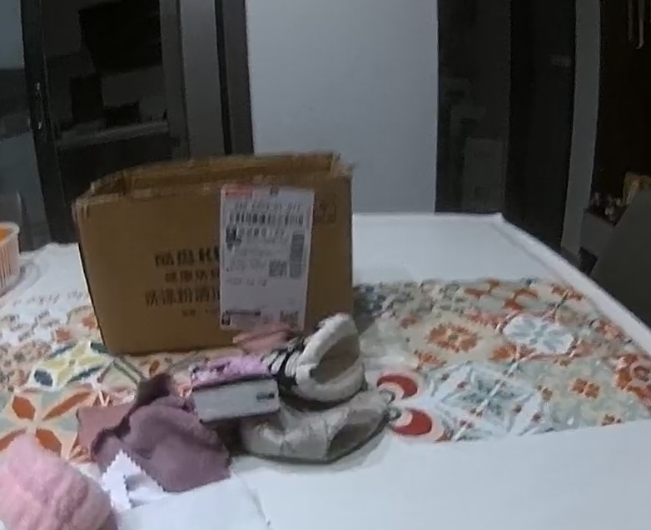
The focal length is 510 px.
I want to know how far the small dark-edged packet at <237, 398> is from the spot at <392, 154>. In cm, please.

145.6 cm.

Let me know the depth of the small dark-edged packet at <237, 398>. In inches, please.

11.9 in.

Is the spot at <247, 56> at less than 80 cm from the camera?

Nope.

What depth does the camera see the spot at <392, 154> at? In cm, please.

166.0 cm.

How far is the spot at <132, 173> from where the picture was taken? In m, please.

0.531 m.

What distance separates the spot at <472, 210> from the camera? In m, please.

3.773 m.

